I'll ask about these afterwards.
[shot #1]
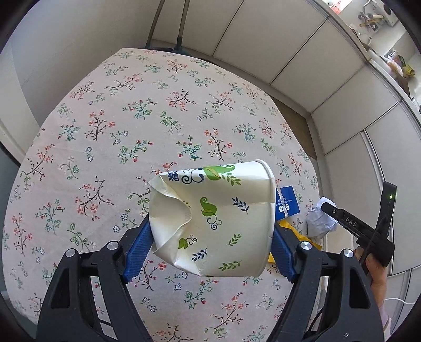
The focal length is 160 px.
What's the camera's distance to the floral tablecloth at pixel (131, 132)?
22.0 cm
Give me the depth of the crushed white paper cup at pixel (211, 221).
10.0 cm
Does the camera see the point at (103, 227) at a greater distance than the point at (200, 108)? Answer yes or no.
No
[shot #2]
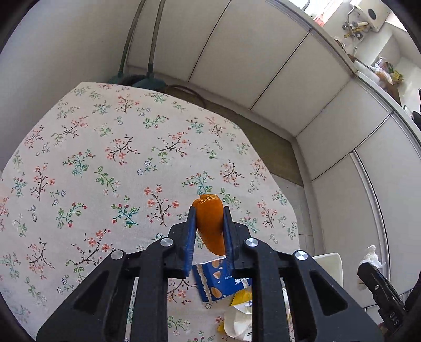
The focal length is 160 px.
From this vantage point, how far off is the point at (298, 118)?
90.1 cm
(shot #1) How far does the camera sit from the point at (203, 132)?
27.0 cm
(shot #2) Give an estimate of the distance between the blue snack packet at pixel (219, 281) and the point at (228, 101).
93.0 cm
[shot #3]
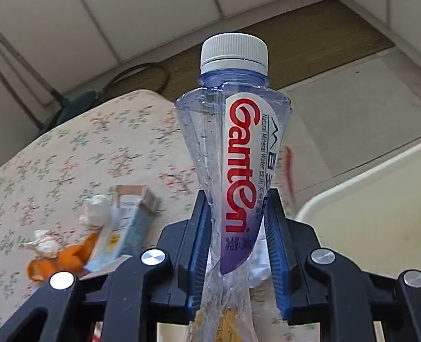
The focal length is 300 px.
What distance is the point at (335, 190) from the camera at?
29.0 cm
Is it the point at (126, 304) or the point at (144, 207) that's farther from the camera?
The point at (144, 207)
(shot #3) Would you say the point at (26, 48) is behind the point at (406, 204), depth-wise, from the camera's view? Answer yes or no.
Yes
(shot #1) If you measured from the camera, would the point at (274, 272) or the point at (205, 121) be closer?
The point at (274, 272)
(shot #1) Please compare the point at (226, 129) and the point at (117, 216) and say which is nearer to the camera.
The point at (117, 216)
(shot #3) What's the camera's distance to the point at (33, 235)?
41.7 cm
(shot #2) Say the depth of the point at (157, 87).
64.6 cm
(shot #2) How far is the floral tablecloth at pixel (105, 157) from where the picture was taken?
21.0 cm
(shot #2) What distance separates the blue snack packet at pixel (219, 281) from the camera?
17.3 cm
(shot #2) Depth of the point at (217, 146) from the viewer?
33.0 cm
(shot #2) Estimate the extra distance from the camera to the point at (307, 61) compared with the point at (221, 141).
25.4 cm
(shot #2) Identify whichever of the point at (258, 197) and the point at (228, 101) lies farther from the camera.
The point at (228, 101)
